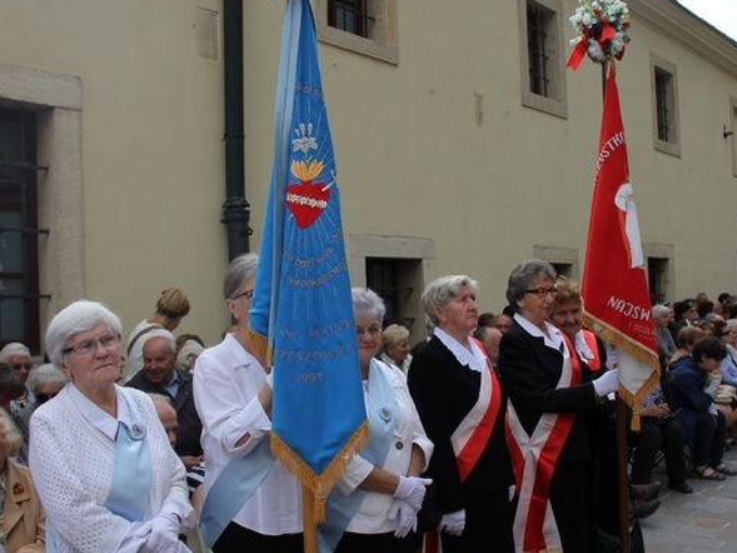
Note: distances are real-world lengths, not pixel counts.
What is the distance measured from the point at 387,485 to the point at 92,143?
4209mm

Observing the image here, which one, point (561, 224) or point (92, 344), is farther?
point (561, 224)

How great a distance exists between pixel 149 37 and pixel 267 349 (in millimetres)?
4687

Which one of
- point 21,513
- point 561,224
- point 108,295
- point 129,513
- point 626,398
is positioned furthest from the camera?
point 561,224

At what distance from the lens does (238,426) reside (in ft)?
10.4

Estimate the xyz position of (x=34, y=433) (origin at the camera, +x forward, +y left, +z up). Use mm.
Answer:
(2945, 1095, -516)

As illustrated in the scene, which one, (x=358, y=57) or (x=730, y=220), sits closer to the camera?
(x=358, y=57)

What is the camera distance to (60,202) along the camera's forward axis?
6.47 meters

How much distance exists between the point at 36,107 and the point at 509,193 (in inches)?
256

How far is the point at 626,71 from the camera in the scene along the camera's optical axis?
14.8 m

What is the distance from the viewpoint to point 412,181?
978cm

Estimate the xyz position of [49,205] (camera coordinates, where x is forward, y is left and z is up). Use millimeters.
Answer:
(6519, 2295, 511)

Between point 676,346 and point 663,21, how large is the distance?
7615 mm

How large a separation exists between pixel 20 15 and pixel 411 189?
4.58 metres

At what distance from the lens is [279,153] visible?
10.5 feet

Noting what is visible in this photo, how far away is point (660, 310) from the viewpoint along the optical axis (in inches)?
421

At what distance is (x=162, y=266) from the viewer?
7.10 m

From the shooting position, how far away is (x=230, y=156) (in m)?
7.59

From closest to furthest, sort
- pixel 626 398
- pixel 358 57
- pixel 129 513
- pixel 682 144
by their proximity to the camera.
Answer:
pixel 129 513 < pixel 626 398 < pixel 358 57 < pixel 682 144

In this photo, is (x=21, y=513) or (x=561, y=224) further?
(x=561, y=224)

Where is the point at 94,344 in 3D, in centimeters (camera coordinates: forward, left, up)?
(305, 93, -23)

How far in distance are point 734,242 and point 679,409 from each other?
11343 mm

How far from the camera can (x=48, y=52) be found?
645 cm
